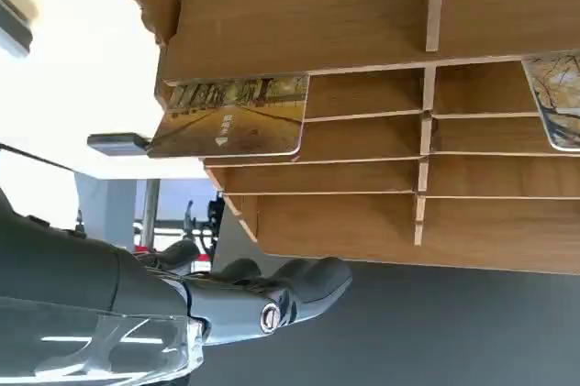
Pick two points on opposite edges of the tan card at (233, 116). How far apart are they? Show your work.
True size ≈ 5.2 cm
Edge pixels: (162, 120), (303, 114)
Size in pixels = √((303 - 162)² + (120 - 114)²) = 141 px
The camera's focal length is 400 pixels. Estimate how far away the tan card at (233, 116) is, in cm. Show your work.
Distance from the camera = focal length × true size / size in pixels = 400 × 5.2 / 141 = 14.8 cm
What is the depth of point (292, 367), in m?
0.28
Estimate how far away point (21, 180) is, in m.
3.70
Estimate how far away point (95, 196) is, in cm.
156.3
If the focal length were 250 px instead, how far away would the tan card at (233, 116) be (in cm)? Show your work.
Distance from the camera = focal length × true size / size in pixels = 250 × 5.2 / 141 = 9.2 cm
